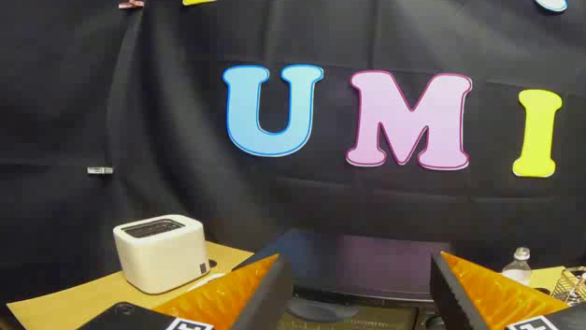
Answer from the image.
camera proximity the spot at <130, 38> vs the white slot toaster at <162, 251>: white slot toaster at <162, 251>
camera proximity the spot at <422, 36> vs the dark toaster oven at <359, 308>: dark toaster oven at <359, 308>
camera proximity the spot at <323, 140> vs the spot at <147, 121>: spot at <323, 140>
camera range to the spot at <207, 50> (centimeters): 98.1
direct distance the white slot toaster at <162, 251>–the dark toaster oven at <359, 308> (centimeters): 43.5
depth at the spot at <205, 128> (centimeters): 99.2
